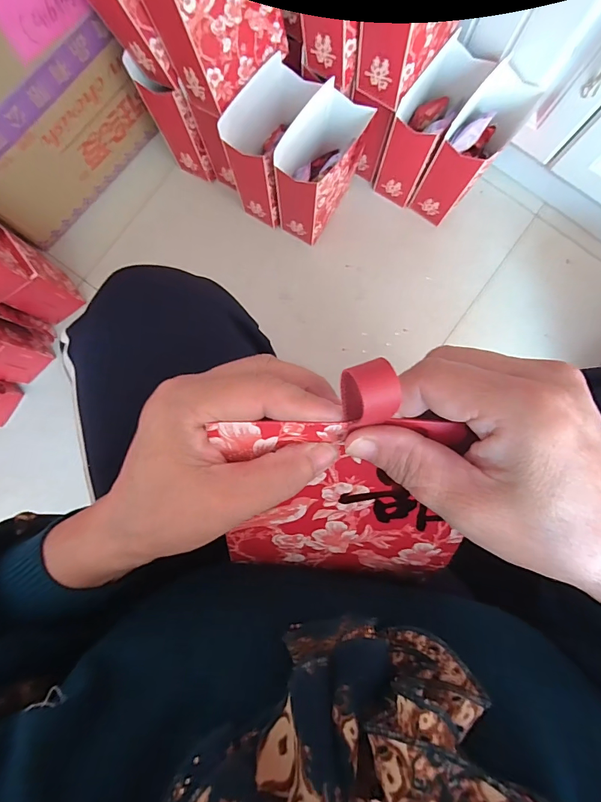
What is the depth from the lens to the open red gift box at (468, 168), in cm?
65.5
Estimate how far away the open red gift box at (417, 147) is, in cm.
65.1
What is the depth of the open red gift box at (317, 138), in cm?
63.3
